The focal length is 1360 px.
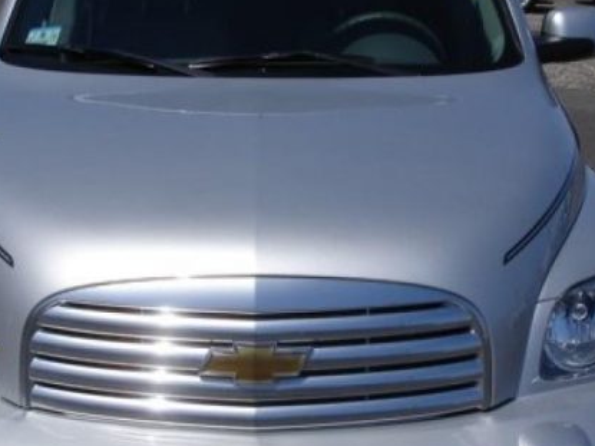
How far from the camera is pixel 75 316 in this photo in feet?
9.36

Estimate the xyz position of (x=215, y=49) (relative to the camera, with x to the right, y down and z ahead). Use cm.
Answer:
(-25, -53, 415)

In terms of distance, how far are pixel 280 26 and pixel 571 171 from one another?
117 cm

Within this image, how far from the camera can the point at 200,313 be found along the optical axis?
280 centimetres

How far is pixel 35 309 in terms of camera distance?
288cm

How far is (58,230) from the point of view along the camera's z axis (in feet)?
9.72

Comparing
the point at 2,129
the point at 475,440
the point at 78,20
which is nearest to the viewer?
the point at 475,440

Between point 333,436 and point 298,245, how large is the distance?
0.41 meters

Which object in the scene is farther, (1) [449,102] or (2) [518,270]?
(1) [449,102]

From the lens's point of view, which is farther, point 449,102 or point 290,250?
point 449,102

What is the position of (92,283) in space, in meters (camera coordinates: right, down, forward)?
(-0.43, 0.13, 2.85)

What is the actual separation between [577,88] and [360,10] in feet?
29.7

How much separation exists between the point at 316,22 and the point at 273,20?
137mm

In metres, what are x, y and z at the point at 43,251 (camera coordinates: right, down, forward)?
(-0.55, 0.06, 2.92)

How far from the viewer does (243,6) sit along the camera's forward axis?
4289 millimetres

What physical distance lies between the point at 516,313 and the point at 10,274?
1101 millimetres

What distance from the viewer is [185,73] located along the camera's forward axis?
13.1 feet

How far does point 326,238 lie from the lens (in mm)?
2907

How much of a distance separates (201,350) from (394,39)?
1.78 metres

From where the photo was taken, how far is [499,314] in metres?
2.92

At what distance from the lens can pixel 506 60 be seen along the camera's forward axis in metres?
4.21

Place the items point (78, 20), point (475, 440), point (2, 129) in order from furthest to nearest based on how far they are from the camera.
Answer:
point (78, 20)
point (2, 129)
point (475, 440)
